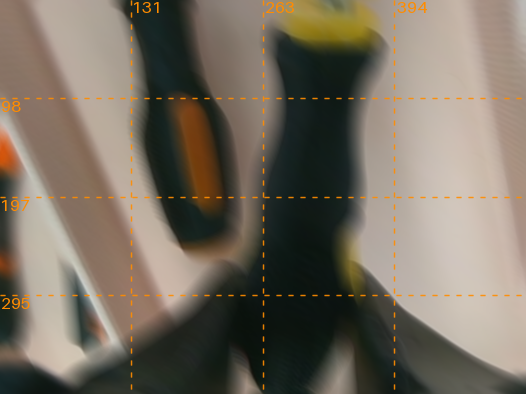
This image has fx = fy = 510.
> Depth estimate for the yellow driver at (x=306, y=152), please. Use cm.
Along the camera's viewing axis, the yellow driver at (x=306, y=152) is 11 cm out.
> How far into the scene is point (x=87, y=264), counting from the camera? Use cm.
Point (x=87, y=264) sits 18 cm from the camera.
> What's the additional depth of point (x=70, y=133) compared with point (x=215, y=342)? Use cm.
The extra depth of point (x=70, y=133) over point (x=215, y=342) is 10 cm.
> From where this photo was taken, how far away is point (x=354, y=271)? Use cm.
The camera is separated from point (x=354, y=271) by 12 cm.
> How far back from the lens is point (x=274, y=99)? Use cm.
Judging by eye, point (x=274, y=99) is 20 cm from the camera.
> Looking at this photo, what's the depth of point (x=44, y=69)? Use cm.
The z-distance from the camera to point (x=44, y=69) is 19 cm.
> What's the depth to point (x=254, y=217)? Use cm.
The distance from the camera to point (x=254, y=217) is 21 cm.
